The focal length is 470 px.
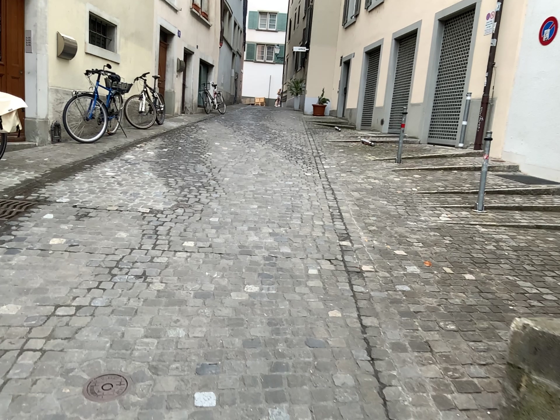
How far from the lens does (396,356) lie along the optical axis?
225cm

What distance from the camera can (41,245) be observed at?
324cm

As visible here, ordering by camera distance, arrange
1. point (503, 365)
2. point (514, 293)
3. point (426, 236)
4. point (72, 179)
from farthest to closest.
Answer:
point (72, 179) > point (426, 236) > point (514, 293) > point (503, 365)

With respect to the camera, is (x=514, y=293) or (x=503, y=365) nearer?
(x=503, y=365)

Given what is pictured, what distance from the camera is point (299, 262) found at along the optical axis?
328 centimetres

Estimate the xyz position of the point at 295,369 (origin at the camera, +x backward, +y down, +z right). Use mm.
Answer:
(-2100, 719, 90)

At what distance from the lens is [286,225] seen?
4.04 meters

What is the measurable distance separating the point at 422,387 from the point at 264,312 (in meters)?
0.90

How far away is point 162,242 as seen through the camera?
3436 mm

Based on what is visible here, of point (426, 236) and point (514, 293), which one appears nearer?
point (514, 293)

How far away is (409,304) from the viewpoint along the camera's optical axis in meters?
2.79

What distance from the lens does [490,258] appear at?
3.67 m

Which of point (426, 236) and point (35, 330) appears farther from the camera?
point (426, 236)

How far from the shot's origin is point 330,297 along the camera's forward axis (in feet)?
9.18

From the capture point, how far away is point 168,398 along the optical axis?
1876 millimetres

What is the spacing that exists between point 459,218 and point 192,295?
3087 millimetres

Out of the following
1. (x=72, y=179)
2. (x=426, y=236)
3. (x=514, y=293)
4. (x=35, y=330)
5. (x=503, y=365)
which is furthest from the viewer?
(x=72, y=179)

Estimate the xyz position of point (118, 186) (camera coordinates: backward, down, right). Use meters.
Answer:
(-4.80, -0.25, -1.62)

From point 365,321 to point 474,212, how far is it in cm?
299

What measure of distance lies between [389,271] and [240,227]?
129 centimetres

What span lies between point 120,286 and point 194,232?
103cm

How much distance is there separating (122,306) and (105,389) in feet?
2.23

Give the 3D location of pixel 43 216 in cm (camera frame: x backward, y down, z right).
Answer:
(-378, 5, -188)
